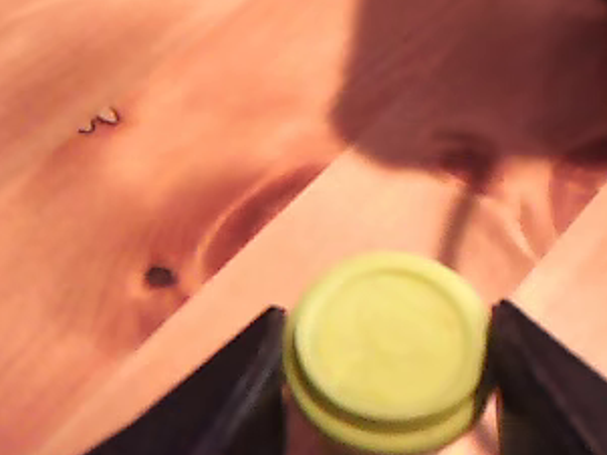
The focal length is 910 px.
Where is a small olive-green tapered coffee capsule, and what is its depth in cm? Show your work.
Pixel: (384, 367)
Endpoints: (311, 285), (462, 436)
Size in pixels = √((462 − 311)² + (436 − 285)²) = 214 px
Physical size ≈ 2.8 cm
Distance from the camera = focal length × physical size ÷ size in pixels = 910 × 2.8 ÷ 214 = 11.9 cm
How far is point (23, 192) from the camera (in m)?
0.191
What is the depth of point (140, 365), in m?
0.171
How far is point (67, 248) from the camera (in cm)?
18.4
